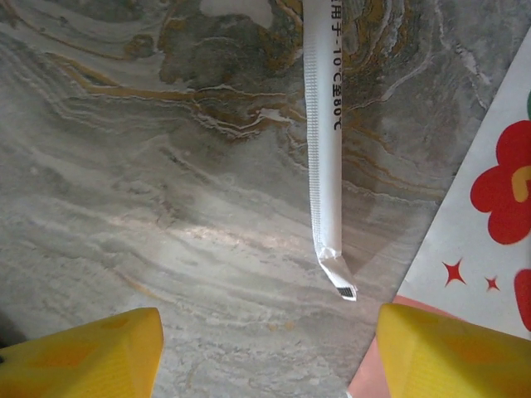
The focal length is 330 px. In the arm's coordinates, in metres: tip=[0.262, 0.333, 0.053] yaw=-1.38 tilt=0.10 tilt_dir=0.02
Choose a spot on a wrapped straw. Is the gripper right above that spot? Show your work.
Wrapped straw: pixel (322, 149)
Going straight down, the gripper lands at: (267, 256)
Error right in the image ≈ 0.020 m
Error up in the image ≈ 0.043 m
Image right, in the arm's axes = (cos(yaw), sin(yaw)) = (cos(-1.38), sin(-1.38)) = (0.190, -0.982)
Image up, in the arm's axes = (-sin(yaw), cos(yaw)) = (0.982, 0.190)
Move = error right × image right + error up × image up = 0.020 × (0.190, -0.982) + 0.043 × (0.982, 0.190) = (0.046, -0.011) m
New position = tip + move = (0.262, 0.333) + (0.046, -0.011) = (0.308, 0.322) m
Length of the move = √(0.046² + (-0.011)²) = 0.047 m
Lined up (within 0.02 m)? 0.047 ≥ 0.02, so no
